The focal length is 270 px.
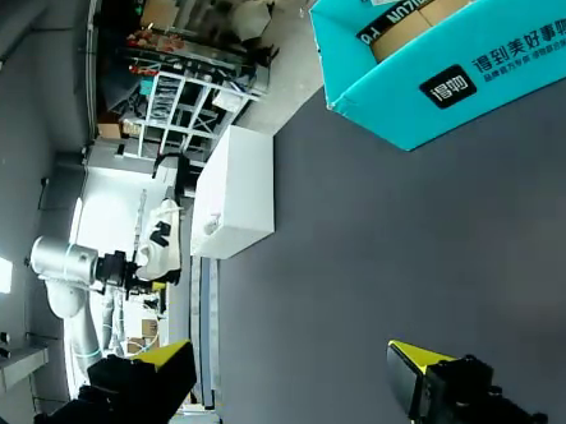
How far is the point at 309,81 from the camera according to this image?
7.774 feet

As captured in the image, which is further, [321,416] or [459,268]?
[321,416]

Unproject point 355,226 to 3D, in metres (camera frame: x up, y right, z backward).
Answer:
(-0.023, 0.124, -0.444)

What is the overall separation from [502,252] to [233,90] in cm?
356.4

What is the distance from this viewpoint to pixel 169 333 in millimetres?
2280

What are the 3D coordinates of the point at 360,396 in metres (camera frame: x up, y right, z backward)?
(-0.294, 0.126, -0.344)

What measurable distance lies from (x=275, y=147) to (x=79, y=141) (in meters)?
5.066

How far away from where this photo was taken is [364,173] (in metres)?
0.448

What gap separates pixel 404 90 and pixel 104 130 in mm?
5341

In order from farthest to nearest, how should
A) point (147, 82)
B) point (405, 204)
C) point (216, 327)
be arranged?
1. point (147, 82)
2. point (216, 327)
3. point (405, 204)

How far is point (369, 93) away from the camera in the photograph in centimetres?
26.7

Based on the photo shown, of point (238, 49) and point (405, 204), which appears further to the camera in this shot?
point (238, 49)

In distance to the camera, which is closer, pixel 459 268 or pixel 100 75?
pixel 459 268

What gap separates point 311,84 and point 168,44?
6.419ft

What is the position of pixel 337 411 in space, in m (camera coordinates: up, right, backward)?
(-0.354, 0.098, -0.374)

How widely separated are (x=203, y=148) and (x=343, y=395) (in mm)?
5115

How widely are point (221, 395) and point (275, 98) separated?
2.938 m

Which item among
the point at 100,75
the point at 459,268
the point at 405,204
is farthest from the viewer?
the point at 100,75

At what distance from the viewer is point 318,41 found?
34.6cm

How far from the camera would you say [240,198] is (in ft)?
2.179

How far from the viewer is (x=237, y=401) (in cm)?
74.5

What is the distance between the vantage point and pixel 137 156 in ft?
15.356

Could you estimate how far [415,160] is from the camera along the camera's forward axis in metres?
0.357
